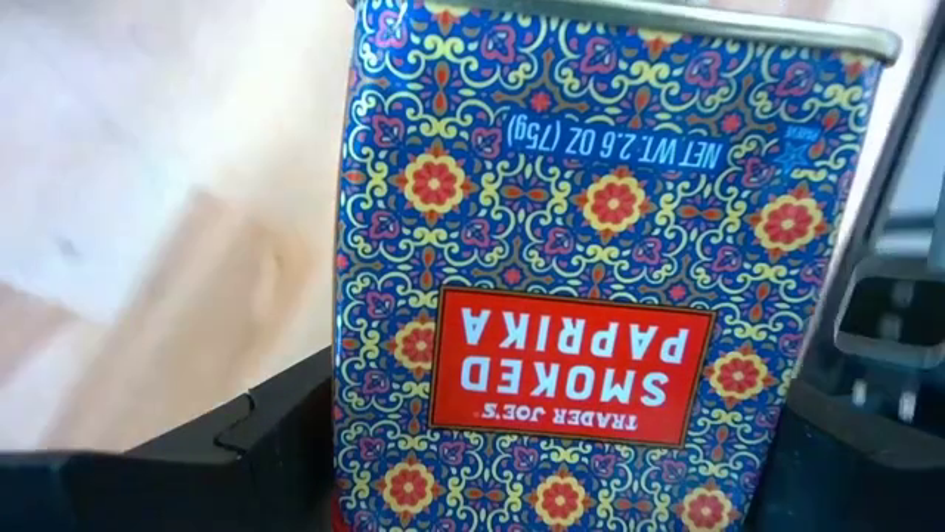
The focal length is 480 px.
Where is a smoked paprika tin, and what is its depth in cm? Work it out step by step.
Location: (601, 148)
Opposite edges: (337, 260), (826, 274)
Size in the image = √((826 - 337)² + (274 - 260)²) = 489 px
True size ≈ 6.2 cm
Distance = focal length × true size / size in the image = 480 × 6.2 / 489 = 6.1 cm
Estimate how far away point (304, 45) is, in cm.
15.9
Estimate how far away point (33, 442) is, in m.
0.14
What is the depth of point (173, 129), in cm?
14.6
